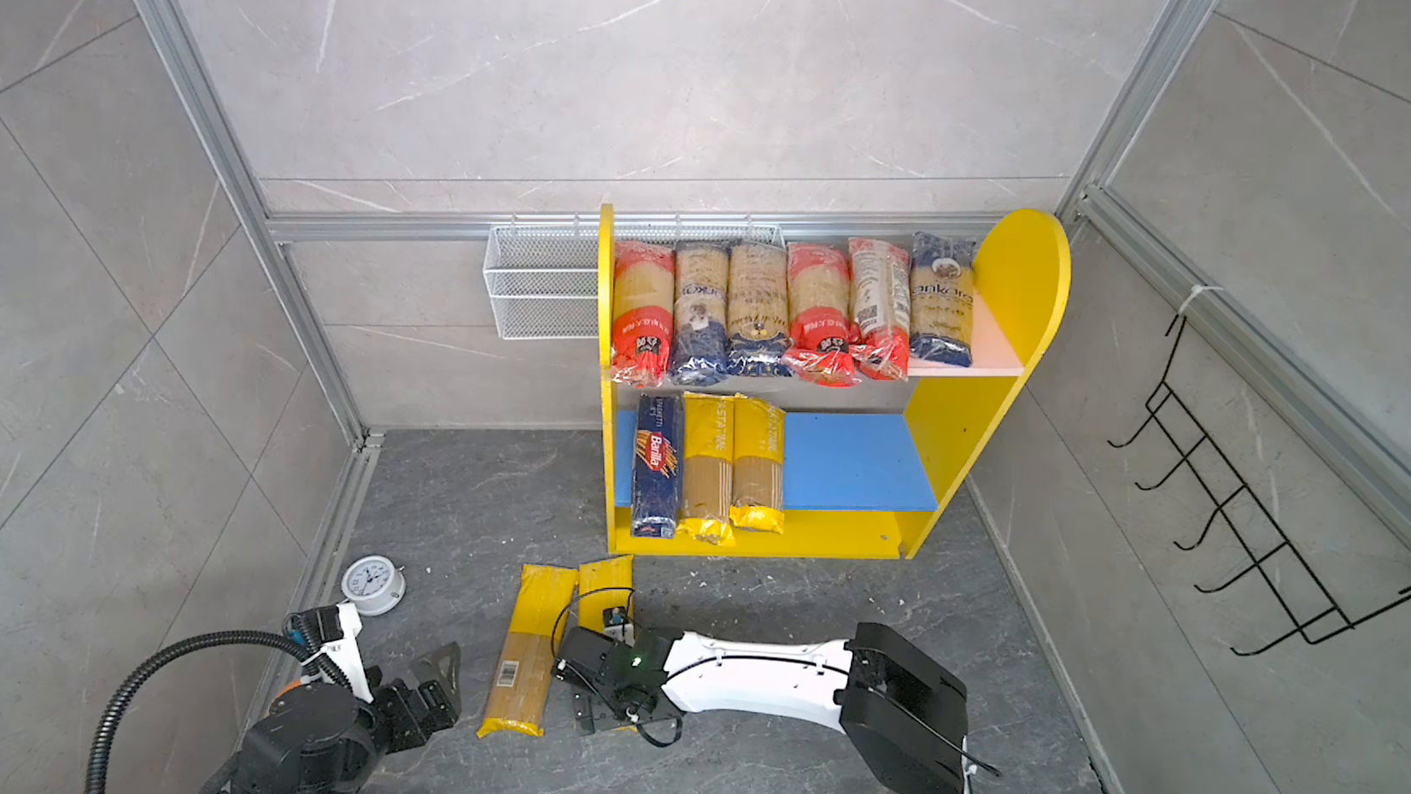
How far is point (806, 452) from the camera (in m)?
1.00
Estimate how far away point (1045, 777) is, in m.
0.83
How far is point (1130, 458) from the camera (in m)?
0.85
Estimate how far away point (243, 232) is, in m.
0.91
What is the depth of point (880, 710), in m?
0.47
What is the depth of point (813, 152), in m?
0.86
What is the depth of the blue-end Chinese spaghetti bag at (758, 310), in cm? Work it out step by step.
True size ≈ 7.5 cm
Edges: (727, 310), (789, 310)
Size in pixels = 789 - 727 = 62 px
Focal length ≈ 620 px
Depth = focal length · true size / size in pixels = 620 · 7.5 / 62 = 75.0 cm
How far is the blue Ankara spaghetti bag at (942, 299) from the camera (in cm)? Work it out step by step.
True size ≈ 7.9 cm
Edges: (910, 299), (974, 299)
Size in pixels = 974 - 910 = 64 px
Depth = focal length · true size / size in pixels = 620 · 7.9 / 64 = 76.5 cm
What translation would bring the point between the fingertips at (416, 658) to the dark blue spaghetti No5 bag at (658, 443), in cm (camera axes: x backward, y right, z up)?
-31.9, 26.7, 24.2
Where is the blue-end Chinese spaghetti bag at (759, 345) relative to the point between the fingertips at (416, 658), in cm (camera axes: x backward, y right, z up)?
-6.4, 36.7, 33.6
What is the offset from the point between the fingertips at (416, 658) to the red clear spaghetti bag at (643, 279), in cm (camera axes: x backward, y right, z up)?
-15.3, 23.8, 44.0
